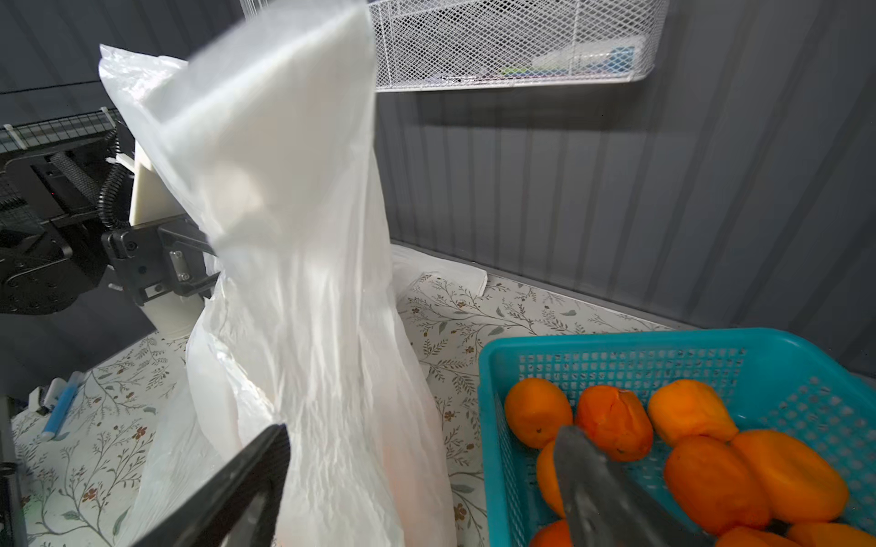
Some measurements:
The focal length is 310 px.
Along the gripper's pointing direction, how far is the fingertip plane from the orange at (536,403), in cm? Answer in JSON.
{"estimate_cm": 18.5}

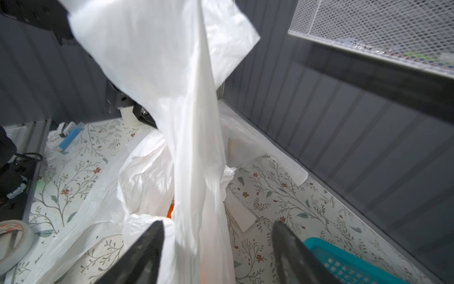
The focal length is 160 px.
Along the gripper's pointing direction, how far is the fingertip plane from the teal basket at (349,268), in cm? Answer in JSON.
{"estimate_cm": 8.4}

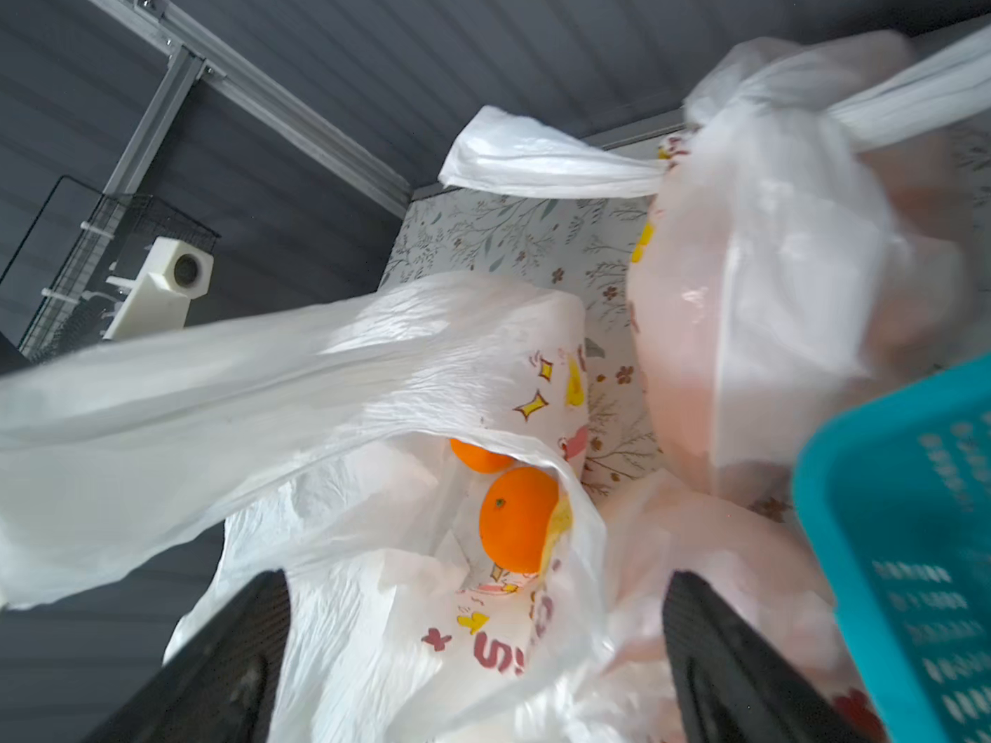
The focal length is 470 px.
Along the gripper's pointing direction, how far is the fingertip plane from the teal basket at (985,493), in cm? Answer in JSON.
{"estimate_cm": 10.0}

